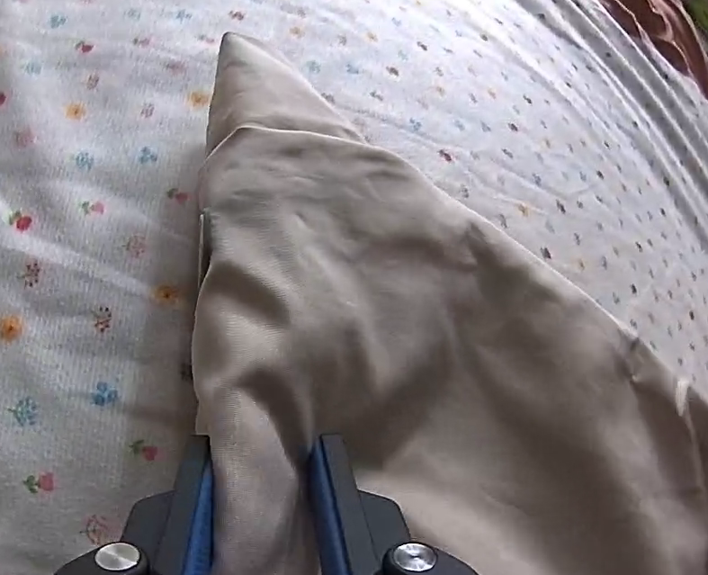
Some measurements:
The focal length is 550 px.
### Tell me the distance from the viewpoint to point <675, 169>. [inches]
Maybe 16.9in.

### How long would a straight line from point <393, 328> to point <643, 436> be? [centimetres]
Just about 10.2cm.

